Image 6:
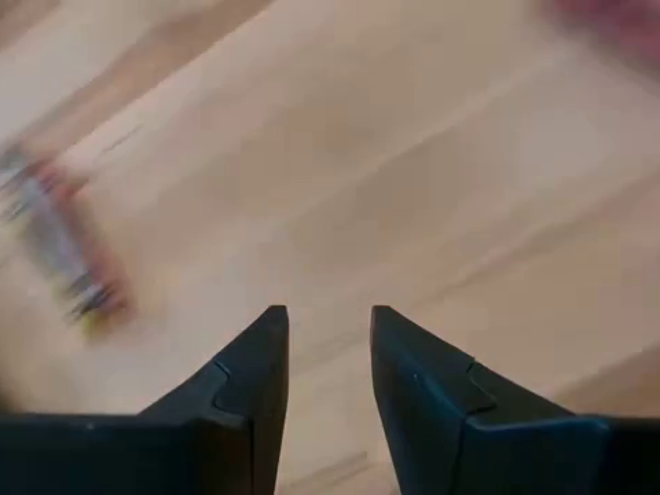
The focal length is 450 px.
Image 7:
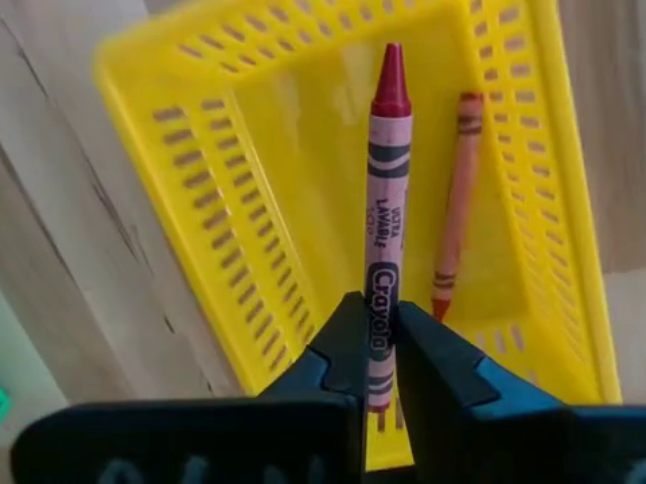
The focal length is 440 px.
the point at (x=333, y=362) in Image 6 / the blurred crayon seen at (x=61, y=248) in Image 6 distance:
153 millimetres.
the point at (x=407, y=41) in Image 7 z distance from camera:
150 millimetres.
